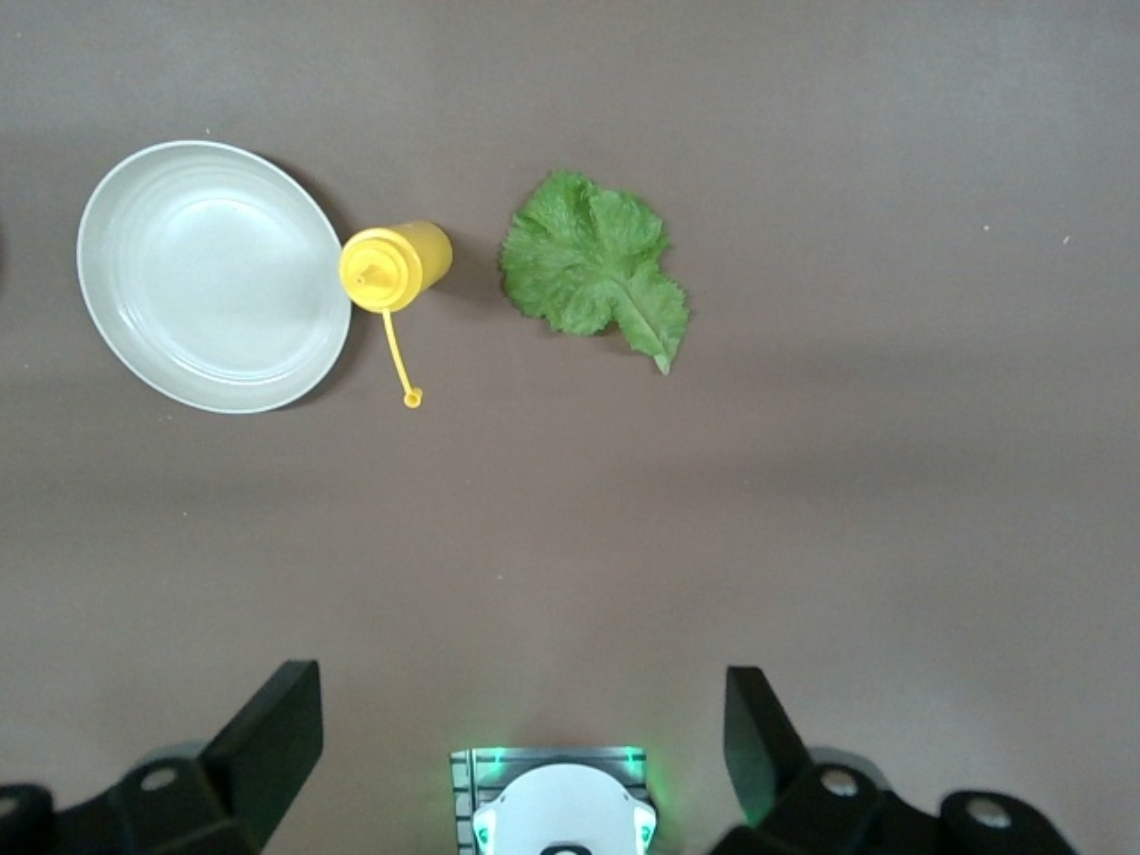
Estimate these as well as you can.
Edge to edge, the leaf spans 0.141 m.
